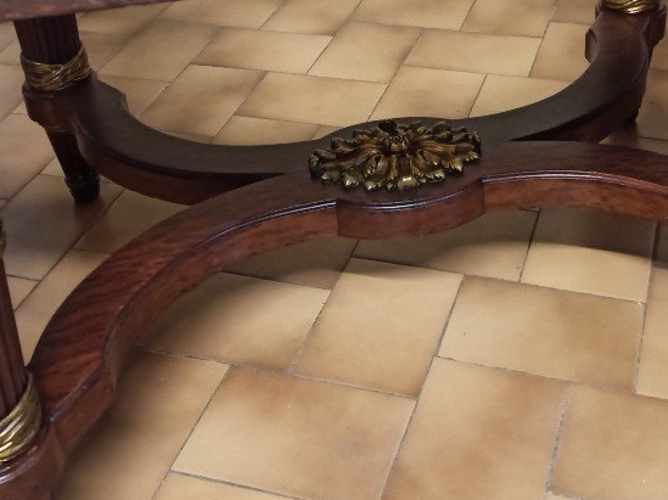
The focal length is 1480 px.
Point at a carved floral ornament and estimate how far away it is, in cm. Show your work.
Pixel: (396, 155)
Edges: (308, 167), (480, 145)
Size in pixels = sqrt((480 - 308)^2 + (167 - 145)^2) = 173 px
Physical size ≈ 20.2 cm
Distance = focal length * physical size / size in pixels = 1480 * 20.2 / 173 = 172.8 cm
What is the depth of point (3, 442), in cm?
138.4
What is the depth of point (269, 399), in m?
1.695
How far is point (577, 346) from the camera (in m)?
1.740
